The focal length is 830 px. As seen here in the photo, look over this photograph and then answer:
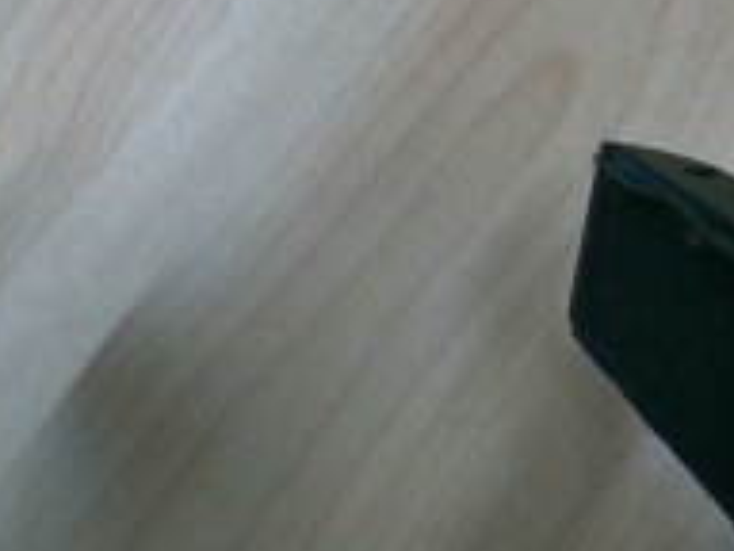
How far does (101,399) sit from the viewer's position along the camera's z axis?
0.11 metres

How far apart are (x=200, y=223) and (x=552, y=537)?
0.06 m

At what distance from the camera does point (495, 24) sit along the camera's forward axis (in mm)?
129

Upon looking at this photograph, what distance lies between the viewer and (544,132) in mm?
124

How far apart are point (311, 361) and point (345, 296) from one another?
0.01 meters

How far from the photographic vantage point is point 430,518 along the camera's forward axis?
110mm

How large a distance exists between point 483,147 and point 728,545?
0.190 feet

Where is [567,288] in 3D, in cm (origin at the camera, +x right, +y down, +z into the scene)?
(2.6, 0.2, 11.8)

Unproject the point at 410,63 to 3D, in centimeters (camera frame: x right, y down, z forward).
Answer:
(0.6, -3.2, 12.7)

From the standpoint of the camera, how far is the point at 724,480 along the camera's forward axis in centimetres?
8.4

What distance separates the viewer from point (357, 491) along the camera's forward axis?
0.11 m

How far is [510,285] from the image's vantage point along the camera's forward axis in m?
0.12

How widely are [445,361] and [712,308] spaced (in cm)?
4.0

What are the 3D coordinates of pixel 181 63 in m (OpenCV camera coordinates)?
(-0.029, -0.034, 0.127)

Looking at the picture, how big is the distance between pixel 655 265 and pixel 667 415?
0.01 metres

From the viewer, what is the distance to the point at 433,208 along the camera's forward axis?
0.12 m

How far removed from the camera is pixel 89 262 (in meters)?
0.12
